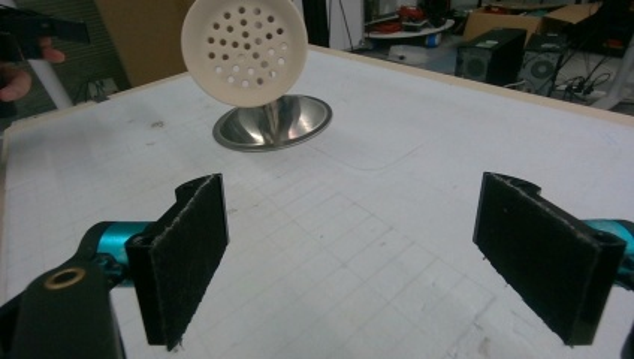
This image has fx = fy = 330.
Q: Let me know the depth of pixel x=54, y=153. Use mm.
A: 400
Q: What is the distance between the camera and the spoon at x=244, y=48 in mm?
A: 324
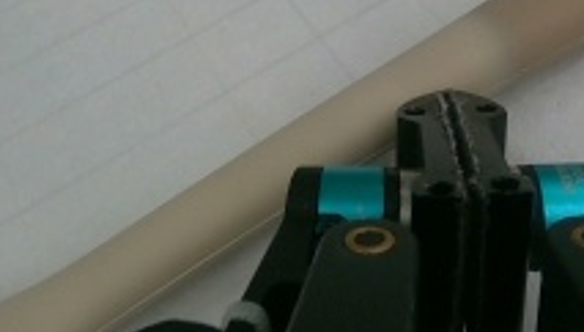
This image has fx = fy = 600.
Q: Let me know the depth of the handle at x=571, y=12. Use mm.
A: 92
Q: What is the distance between the camera and pixel x=302, y=58 in mm?
A: 128
